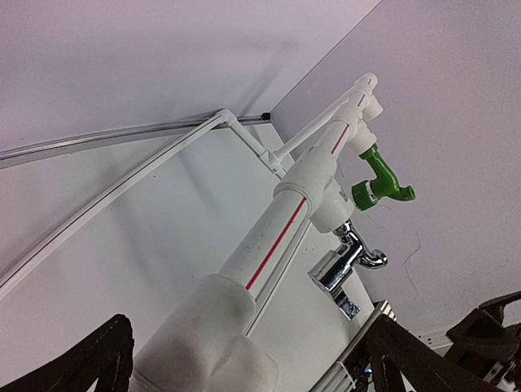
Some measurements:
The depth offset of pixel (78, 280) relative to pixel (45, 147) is -2.4 inches.
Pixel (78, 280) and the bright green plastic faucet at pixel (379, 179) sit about 19.3 inches from each other.
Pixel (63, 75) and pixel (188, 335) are 18.4 inches apart.
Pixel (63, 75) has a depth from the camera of 14.4 inches.
